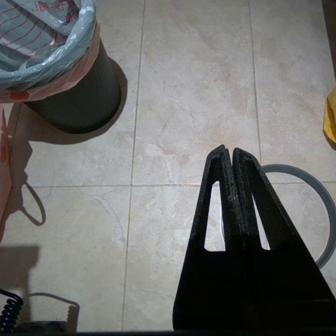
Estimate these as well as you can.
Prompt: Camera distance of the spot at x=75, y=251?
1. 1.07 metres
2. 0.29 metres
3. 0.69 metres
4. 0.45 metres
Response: 3.

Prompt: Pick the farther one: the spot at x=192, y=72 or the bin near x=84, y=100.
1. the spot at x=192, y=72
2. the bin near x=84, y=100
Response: 1.

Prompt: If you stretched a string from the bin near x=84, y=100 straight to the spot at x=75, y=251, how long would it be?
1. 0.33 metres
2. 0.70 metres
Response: 1.

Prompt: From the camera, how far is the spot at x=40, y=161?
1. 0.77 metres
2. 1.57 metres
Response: 1.

